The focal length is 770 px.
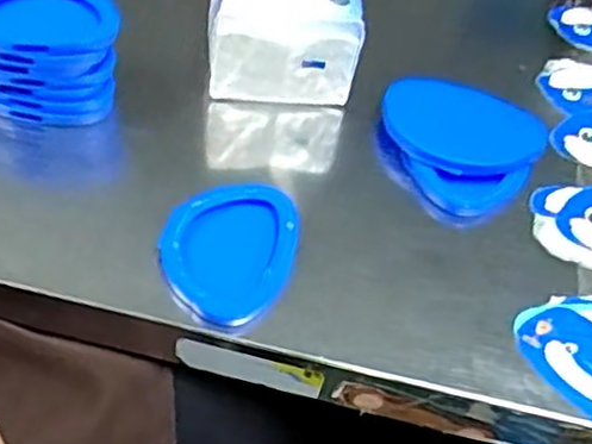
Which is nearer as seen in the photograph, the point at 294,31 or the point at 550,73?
the point at 294,31

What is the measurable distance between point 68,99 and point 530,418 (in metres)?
0.320

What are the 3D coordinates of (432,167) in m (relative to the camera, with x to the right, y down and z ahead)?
(0.077, -0.030, 0.493)

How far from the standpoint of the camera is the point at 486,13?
149.1 centimetres

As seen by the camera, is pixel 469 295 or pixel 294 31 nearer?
pixel 469 295

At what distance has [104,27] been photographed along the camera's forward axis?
0.479 metres

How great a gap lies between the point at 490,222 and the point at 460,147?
1.98 inches

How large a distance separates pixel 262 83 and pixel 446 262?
16.6 cm

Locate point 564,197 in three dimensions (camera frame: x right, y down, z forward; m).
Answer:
(0.152, -0.011, 0.499)

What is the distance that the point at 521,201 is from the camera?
0.492 m

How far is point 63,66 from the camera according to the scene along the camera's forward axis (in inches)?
18.09

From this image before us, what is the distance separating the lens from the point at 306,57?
0.505 metres

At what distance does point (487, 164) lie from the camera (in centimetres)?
49.4

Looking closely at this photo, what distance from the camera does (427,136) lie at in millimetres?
505

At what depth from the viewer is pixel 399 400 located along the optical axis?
0.402 meters

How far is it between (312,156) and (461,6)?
3.427ft

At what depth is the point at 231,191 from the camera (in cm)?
46.0

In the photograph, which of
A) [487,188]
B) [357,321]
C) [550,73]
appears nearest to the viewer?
[357,321]

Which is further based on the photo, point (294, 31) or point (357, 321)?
point (294, 31)

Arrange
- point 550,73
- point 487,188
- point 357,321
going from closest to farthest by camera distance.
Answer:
point 357,321 → point 487,188 → point 550,73

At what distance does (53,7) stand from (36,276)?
0.181 metres

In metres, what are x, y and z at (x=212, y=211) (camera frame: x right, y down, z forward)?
(-0.049, -0.006, 0.449)

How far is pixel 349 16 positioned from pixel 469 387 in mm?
236
